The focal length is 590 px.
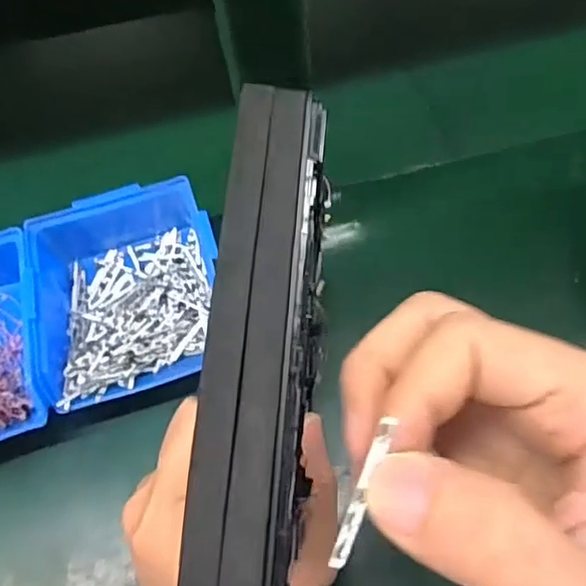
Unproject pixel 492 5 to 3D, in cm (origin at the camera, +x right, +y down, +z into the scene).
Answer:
(27.6, -39.8, 75.3)

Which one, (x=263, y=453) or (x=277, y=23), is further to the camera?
(x=277, y=23)

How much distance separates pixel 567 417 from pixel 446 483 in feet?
0.133

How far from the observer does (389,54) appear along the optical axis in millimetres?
733

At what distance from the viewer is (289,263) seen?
0.568 feet

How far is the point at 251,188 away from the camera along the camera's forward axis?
0.574ft

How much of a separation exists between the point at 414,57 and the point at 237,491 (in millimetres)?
718

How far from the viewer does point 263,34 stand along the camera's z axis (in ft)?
0.937

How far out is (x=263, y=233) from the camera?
17.4 centimetres

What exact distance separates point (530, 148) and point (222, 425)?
41.4cm

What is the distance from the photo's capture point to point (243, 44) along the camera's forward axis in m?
0.288

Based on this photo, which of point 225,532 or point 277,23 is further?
point 277,23

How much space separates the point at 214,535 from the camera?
160mm

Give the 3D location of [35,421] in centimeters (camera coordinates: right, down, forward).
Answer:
(-16.0, 7.6, 38.4)

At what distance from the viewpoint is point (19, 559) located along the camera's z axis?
0.417 m

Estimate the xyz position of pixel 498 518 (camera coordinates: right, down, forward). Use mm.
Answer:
(42, 44, 126)

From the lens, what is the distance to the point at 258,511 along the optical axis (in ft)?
0.530

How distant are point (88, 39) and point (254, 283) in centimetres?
66.2

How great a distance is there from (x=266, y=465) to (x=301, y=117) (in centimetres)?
10.3

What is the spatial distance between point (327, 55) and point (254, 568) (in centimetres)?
65.7
